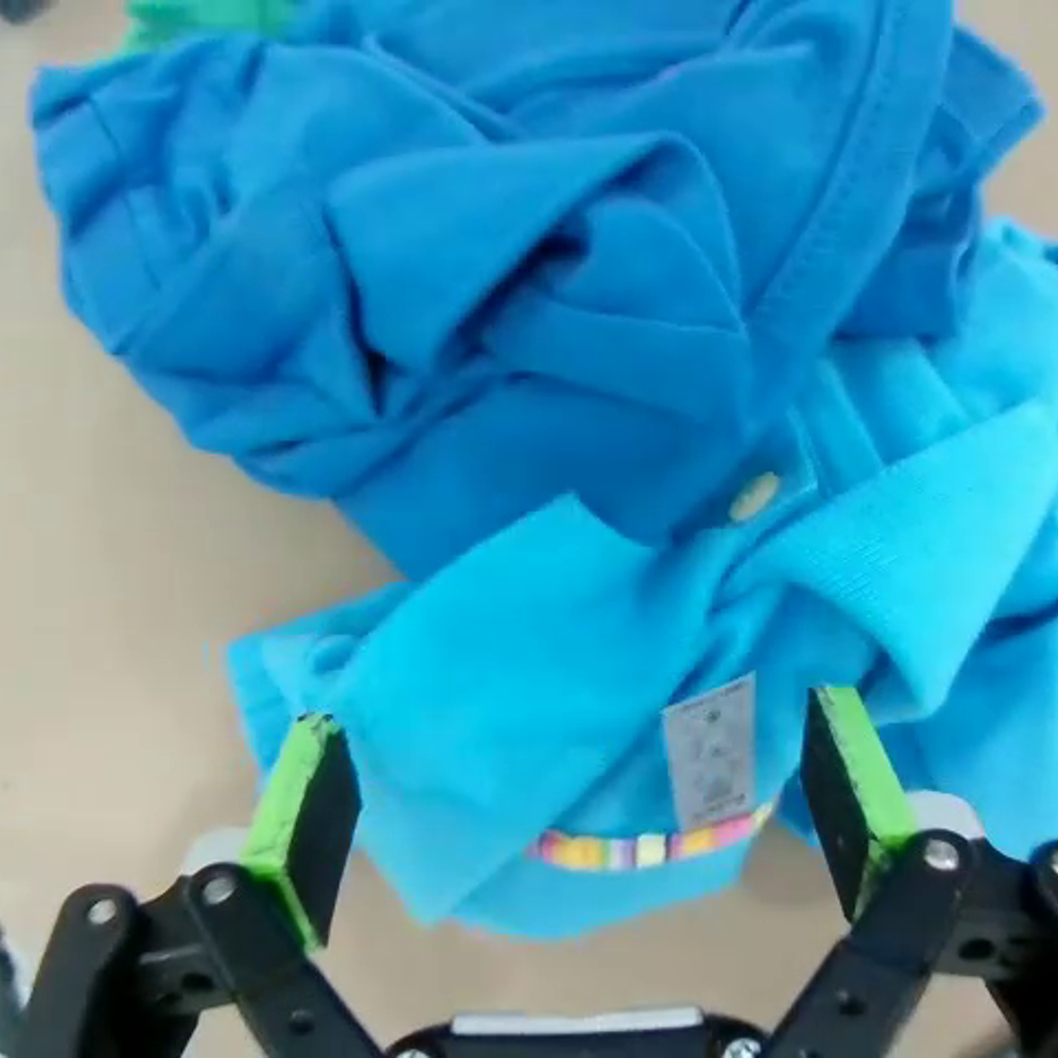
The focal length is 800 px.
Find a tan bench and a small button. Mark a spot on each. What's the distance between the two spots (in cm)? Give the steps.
Tan bench: at (25, 508), depth ≈ 25.1 cm
Small button: at (752, 497), depth ≈ 13.8 cm
Offset across the image ≈ 24.9 cm
Depth offset = 25.1 - 13.8 = 11.3 cm
Distance = sqrt(offset across the image^2 + depth offset^2) = sqrt(24.9^2 + 11.3^2) = 27.3 cm
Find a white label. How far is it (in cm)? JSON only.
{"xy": [713, 752], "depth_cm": 13.9}
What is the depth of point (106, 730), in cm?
23.9
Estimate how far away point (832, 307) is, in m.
0.13
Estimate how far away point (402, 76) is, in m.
0.15
